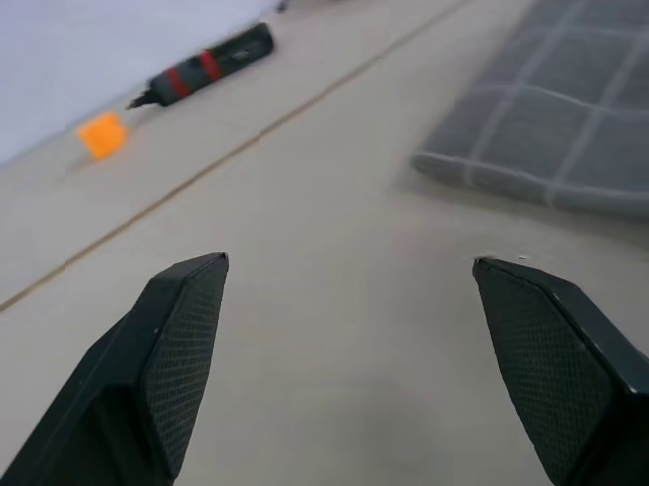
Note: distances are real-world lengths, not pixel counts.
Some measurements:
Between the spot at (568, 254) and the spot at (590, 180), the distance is 0.034m.
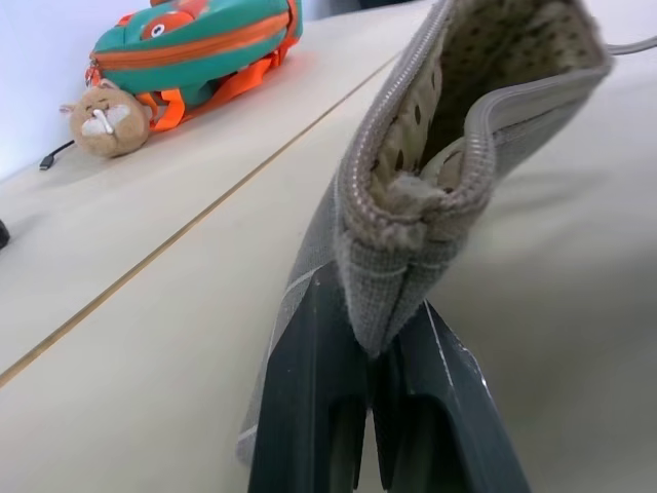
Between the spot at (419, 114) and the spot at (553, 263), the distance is 0.099m.
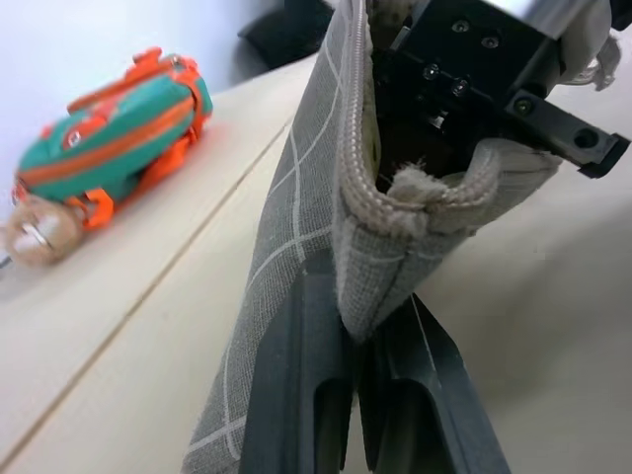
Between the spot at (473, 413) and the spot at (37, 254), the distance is 0.458m.
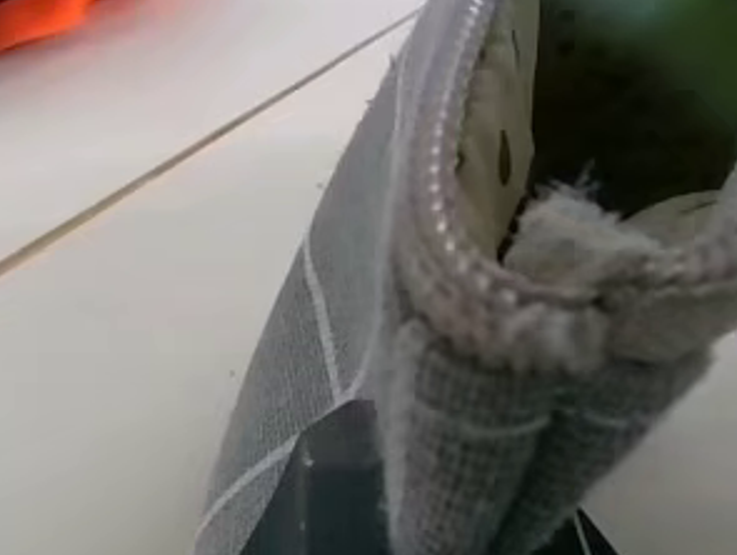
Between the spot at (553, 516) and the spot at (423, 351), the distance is 0.014m.
